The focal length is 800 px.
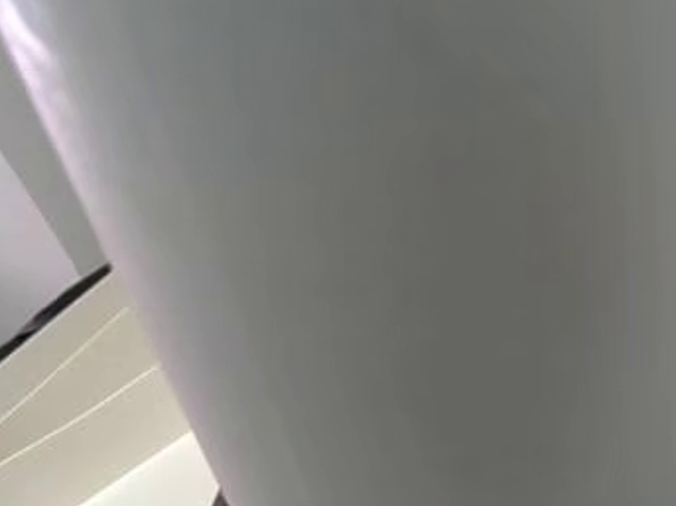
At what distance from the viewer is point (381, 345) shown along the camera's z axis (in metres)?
0.054

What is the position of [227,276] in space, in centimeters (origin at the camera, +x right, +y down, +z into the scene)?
(-0.7, 0.2, 5.5)

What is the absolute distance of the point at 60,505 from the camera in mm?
378

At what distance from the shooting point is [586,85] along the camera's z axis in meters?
0.050

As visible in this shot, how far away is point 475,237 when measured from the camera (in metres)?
0.051

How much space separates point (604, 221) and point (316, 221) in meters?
0.019

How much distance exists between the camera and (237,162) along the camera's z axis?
51 millimetres

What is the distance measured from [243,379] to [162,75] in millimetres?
22

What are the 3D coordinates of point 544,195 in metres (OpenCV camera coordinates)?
(0.013, -0.004, 0.051)

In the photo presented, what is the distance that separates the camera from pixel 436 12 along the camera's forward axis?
0.047m

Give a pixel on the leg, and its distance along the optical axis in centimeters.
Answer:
[436,258], 5.2 centimeters

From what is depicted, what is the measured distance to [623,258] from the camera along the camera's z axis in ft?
0.177

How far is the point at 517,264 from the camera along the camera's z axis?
52 millimetres

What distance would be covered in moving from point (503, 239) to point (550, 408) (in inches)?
0.53
